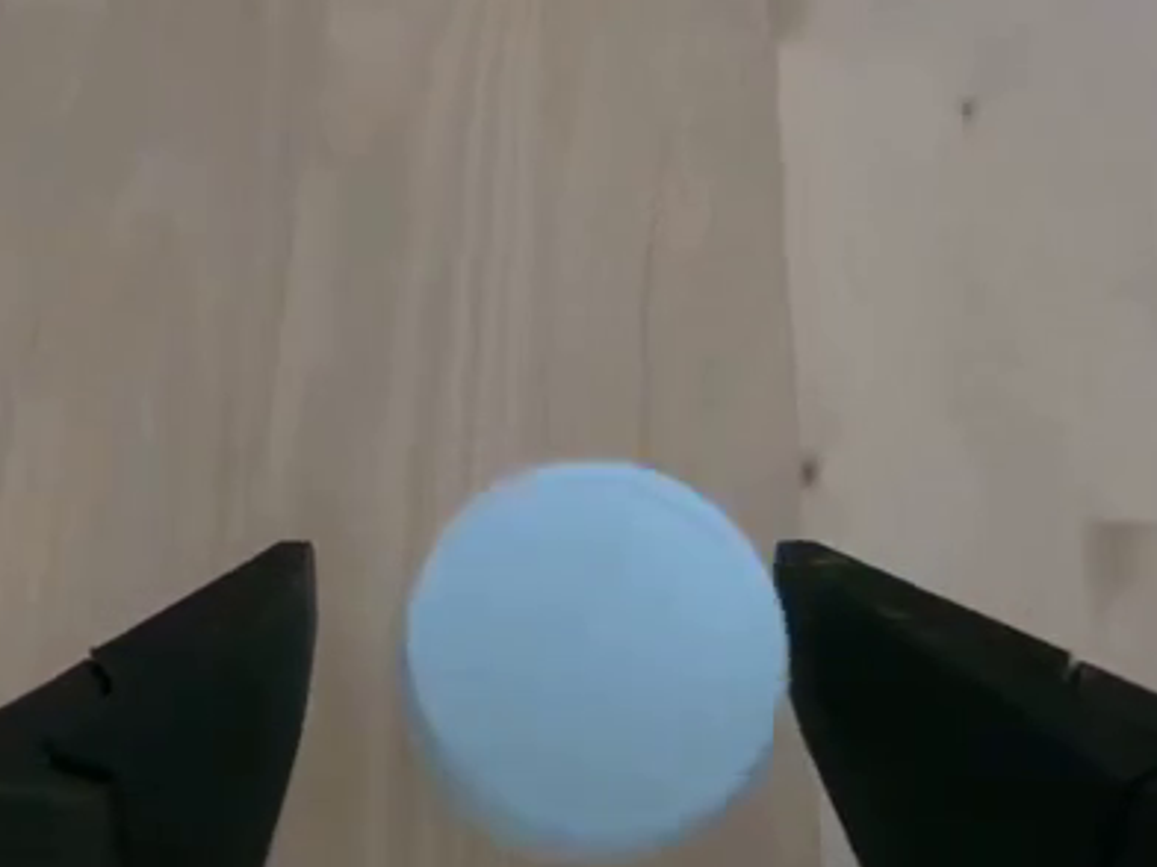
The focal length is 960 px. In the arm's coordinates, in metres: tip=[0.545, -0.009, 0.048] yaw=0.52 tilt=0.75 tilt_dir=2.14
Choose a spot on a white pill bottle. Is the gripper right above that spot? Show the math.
White pill bottle: at (597, 653)
Spot straight below the gripper: (538, 576)
Error right in the image ≈ 0.004 m
Error up in the image ≈ -0.011 m
Image right, in the arm's axes = (cos(yaw), sin(yaw)) = (cos(0.52), sin(0.52)) = (0.868, 0.497)
Image up, in the arm's axes = (-sin(yaw), cos(yaw)) = (-0.497, 0.868)
Move = error right × image right + error up × image up = 0.004 × (0.868, 0.497) + (-0.011) × (-0.497, 0.868) = (0.009, -0.008) m
New position = tip + move = (0.545, -0.009) + (0.009, -0.008) = (0.554, -0.017) m
Length of the move = √(0.009² + (-0.008)²) = 0.012 m
Lined up (within 0.02 m)? 0.012 < 0.02, so yes
